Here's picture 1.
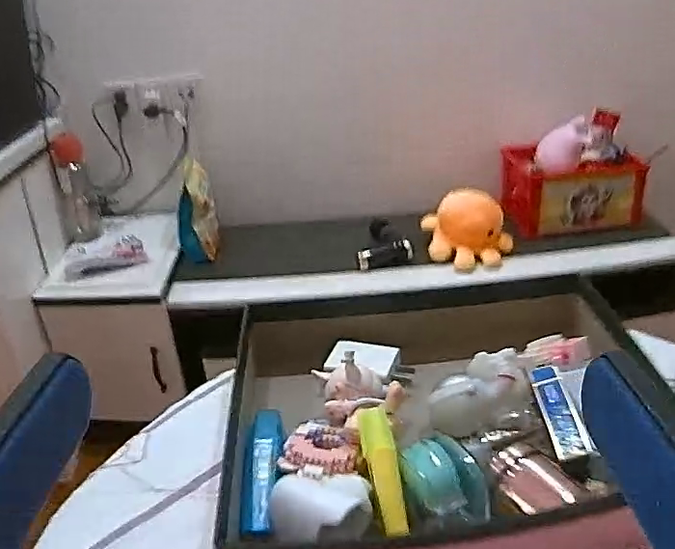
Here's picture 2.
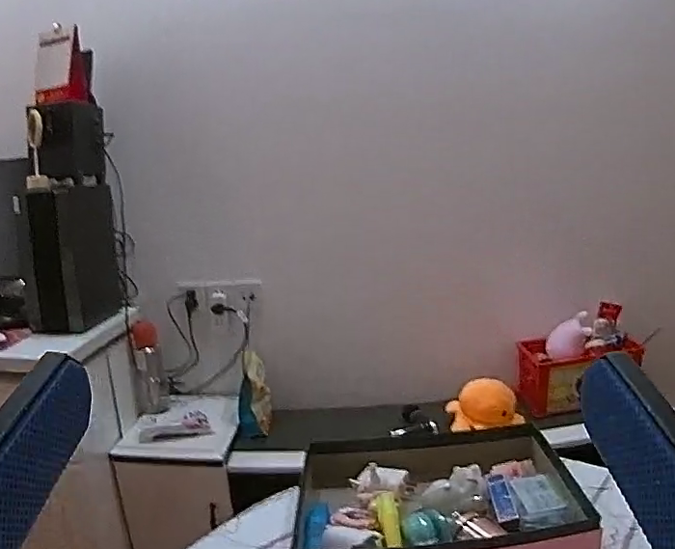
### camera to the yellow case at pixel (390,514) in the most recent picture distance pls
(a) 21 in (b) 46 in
a

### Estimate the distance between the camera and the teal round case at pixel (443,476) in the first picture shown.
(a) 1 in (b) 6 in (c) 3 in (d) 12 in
d

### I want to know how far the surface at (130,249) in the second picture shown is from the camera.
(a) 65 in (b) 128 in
a

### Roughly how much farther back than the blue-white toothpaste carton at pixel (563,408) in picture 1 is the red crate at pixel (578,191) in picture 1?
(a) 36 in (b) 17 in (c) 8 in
a

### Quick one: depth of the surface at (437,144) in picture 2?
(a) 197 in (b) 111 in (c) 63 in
c

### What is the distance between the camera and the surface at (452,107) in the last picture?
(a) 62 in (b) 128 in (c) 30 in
a

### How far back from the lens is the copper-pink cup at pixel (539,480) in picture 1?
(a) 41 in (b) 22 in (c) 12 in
c

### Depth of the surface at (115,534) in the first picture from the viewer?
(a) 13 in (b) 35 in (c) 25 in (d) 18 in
a

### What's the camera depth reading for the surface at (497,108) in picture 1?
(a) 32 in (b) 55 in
b

